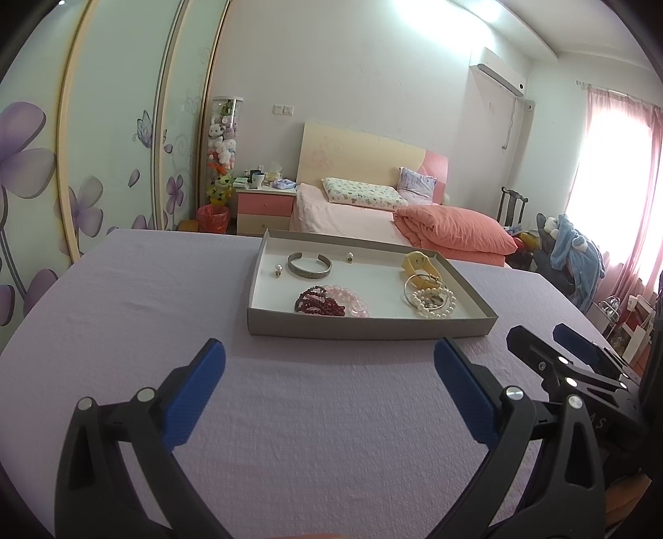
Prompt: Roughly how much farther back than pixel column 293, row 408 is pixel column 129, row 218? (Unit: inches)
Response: 29.7

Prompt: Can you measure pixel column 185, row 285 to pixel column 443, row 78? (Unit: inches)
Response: 111.3

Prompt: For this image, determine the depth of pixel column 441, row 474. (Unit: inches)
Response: 5.6

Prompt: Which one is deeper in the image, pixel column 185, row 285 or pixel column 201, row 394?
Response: pixel column 185, row 285

